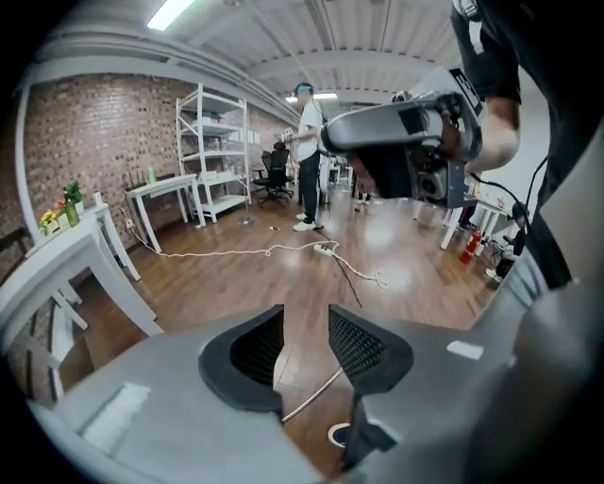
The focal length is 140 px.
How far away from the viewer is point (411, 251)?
138.8 centimetres

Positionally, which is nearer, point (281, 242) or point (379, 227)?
point (281, 242)

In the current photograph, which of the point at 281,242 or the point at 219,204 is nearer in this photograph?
the point at 281,242

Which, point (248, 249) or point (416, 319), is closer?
point (416, 319)

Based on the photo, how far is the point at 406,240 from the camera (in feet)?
5.286

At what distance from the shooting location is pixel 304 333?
2.302 feet

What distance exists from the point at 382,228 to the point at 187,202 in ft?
10.166

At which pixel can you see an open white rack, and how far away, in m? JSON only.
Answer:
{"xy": [215, 129], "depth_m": 1.624}

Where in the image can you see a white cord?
(235, 251)

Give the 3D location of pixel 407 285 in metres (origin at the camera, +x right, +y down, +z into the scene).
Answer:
(0.825, 0.372, 0.983)

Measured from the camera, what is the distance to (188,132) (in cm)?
150.8

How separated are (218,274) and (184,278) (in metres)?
0.313

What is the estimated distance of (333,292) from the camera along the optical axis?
3.138 ft

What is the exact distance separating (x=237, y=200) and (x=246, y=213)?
0.370m

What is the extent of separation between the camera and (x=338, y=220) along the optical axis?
2.081 metres

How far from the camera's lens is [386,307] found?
821 millimetres

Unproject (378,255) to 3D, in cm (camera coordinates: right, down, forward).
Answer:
(73.9, 16.7, 133.4)

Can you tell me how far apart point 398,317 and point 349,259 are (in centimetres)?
64.7

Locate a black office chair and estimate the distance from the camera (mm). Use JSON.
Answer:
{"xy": [276, 170], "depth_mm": 2320}

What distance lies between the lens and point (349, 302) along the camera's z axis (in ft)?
2.904
